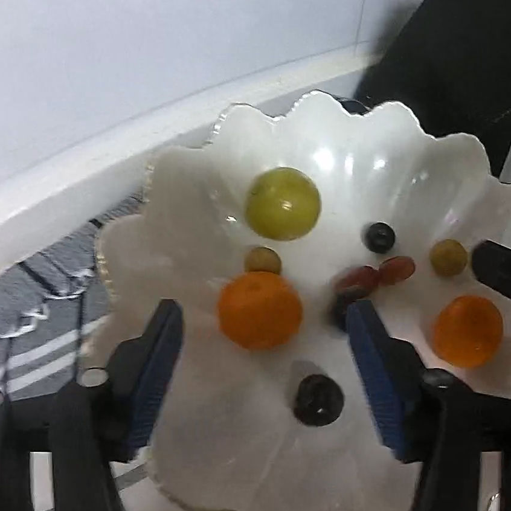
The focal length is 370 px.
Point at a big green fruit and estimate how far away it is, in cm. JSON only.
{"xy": [283, 204], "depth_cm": 22.7}
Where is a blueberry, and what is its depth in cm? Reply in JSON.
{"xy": [380, 237], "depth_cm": 24.7}
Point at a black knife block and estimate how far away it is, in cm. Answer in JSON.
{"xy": [468, 43], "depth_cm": 21.8}
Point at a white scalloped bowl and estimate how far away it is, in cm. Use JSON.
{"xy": [359, 159], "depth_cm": 26.9}
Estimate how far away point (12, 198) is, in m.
0.22
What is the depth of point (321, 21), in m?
0.29
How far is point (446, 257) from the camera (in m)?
0.23
